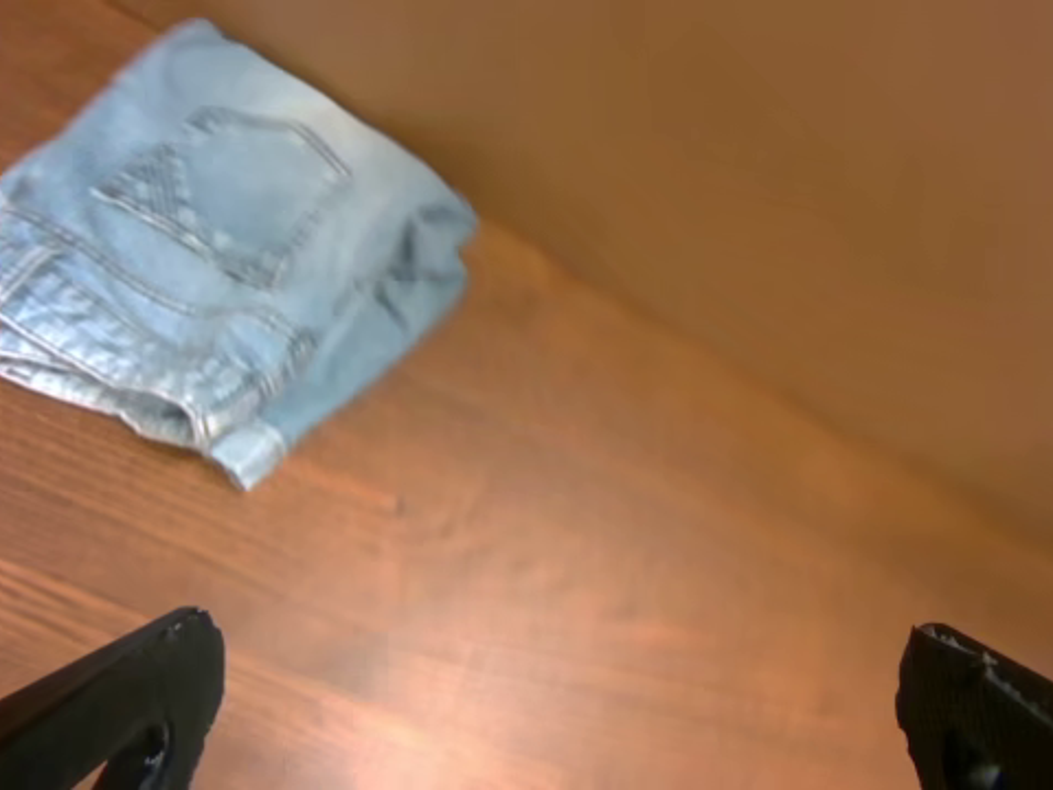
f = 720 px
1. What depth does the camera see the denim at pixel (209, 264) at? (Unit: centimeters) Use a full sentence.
The distance between the lens and the denim at pixel (209, 264) is 44.6cm.
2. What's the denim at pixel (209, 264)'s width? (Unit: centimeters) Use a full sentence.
The width across the denim at pixel (209, 264) works out to 27.1cm.
